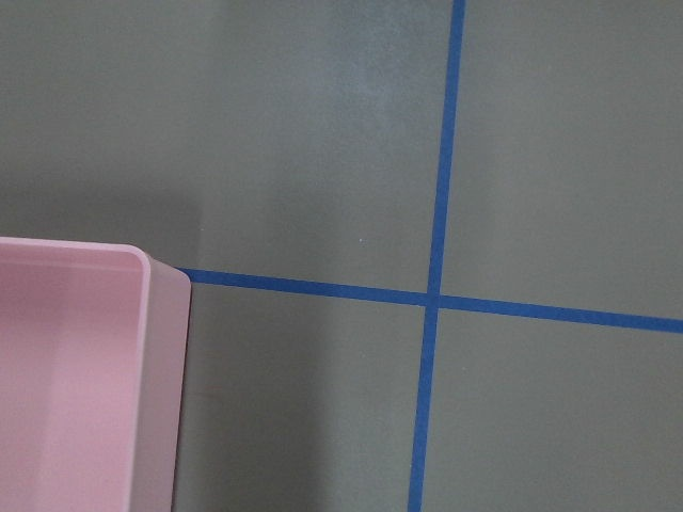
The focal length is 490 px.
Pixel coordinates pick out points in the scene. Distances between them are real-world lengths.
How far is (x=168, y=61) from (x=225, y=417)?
29.2 cm

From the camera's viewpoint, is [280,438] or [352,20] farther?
[352,20]

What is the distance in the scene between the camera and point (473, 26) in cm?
40.2

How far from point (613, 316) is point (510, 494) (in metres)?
0.16

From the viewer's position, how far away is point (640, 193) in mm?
386

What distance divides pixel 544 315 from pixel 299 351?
191 millimetres

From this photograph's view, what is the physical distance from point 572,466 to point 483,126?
0.27m

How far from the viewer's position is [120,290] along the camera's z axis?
1.276ft

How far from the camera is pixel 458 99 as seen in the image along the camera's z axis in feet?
1.30

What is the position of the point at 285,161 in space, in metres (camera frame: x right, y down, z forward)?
(-0.046, -0.075, 0.396)

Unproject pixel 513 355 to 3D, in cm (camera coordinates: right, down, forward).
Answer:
(13.1, 7.8, 37.8)

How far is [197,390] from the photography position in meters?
0.38

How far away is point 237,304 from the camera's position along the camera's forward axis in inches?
15.25

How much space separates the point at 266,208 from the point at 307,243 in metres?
0.04

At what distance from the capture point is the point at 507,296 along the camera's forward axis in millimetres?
382

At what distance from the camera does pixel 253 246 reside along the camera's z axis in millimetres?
391

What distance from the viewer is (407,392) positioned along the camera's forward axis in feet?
1.24

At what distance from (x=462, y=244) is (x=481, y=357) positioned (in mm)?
88

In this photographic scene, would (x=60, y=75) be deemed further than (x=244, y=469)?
Yes

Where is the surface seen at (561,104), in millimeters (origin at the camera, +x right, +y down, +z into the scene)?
(175, -120, 394)
